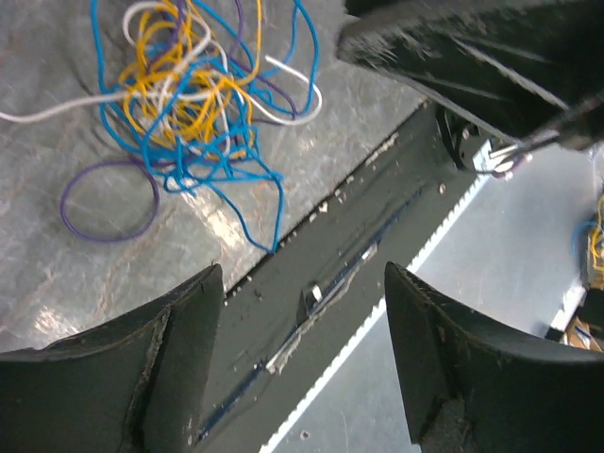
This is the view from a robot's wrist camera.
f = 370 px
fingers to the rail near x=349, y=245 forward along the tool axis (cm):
10
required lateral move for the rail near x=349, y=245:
right
